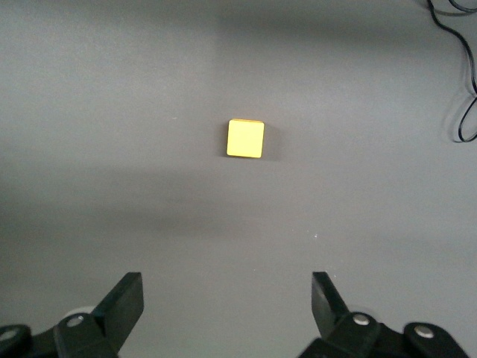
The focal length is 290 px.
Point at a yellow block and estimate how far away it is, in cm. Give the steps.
Location: (246, 132)
Edges: (243, 156), (247, 119)
Apparent span = √((247 - 243)² + (156 - 119)²) = 37 px
Physical span ≈ 5.3 cm
Distance = focal length × physical span / apparent span = 290 × 5.3 / 37 = 41.5 cm
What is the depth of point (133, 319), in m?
0.138
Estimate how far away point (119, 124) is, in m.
0.466
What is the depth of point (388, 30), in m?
0.427
